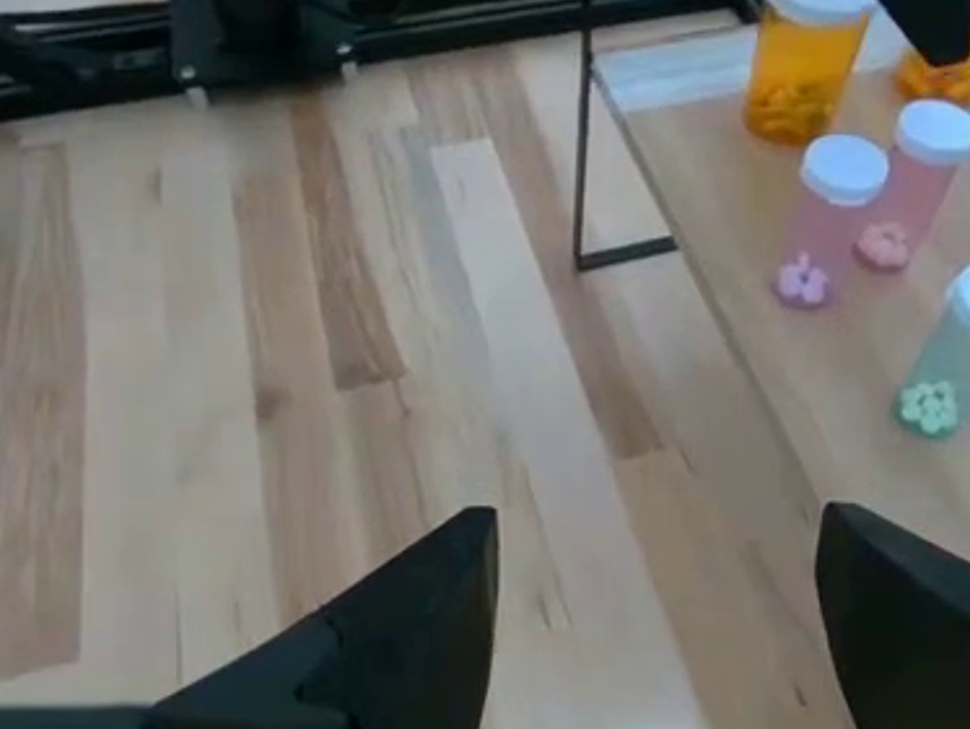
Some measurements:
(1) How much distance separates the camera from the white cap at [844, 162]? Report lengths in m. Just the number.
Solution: 0.27
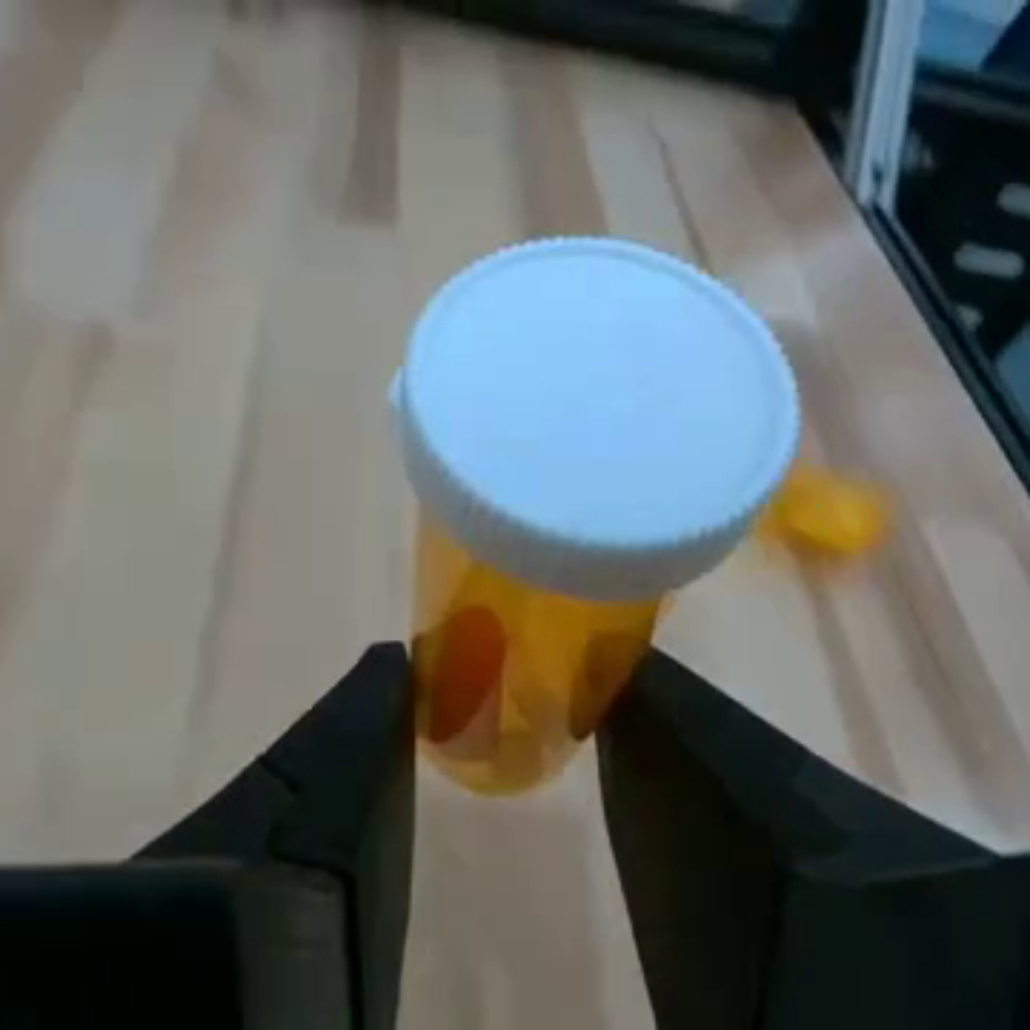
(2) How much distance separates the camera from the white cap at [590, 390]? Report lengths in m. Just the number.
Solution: 0.06
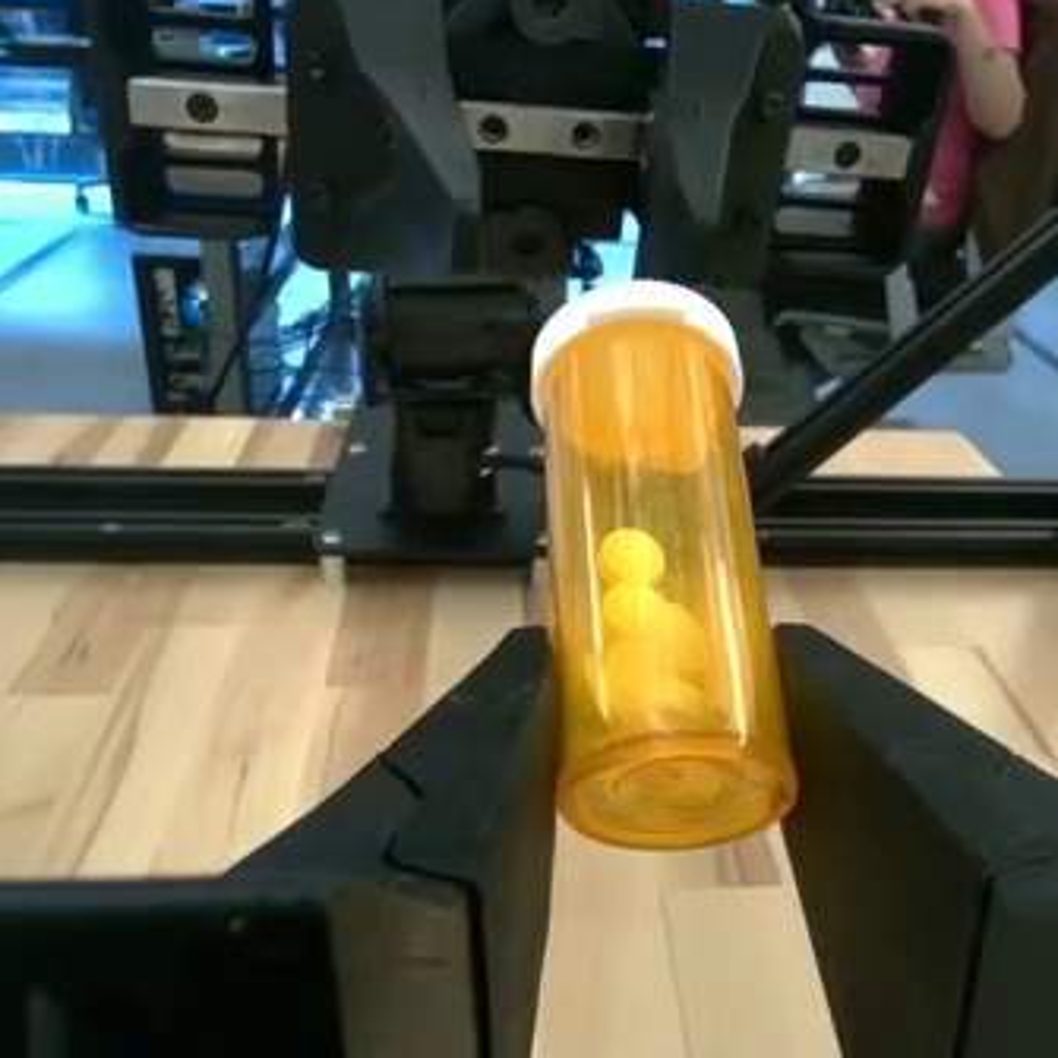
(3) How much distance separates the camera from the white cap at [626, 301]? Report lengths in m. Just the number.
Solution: 0.12
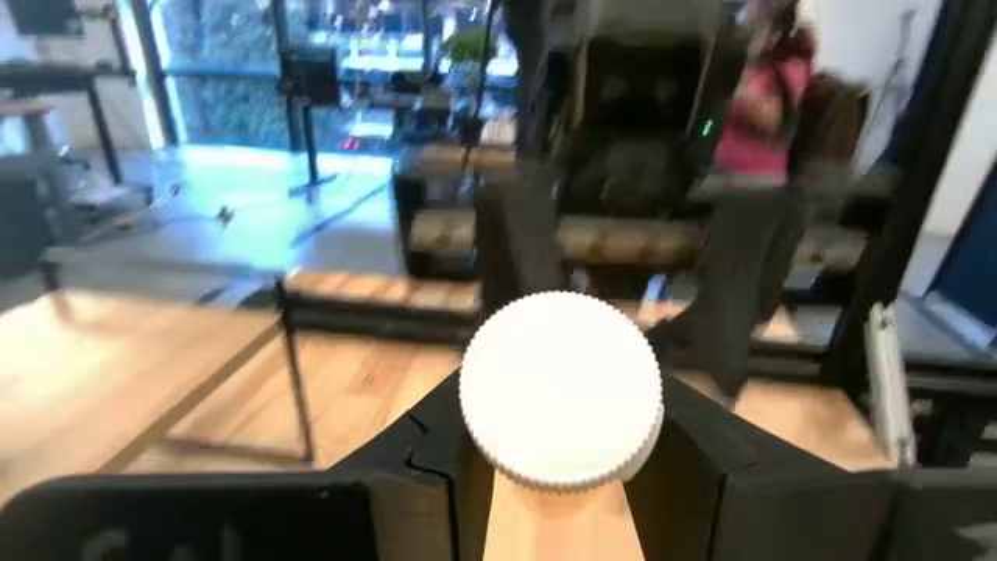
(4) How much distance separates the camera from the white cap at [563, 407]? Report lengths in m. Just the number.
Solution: 0.06
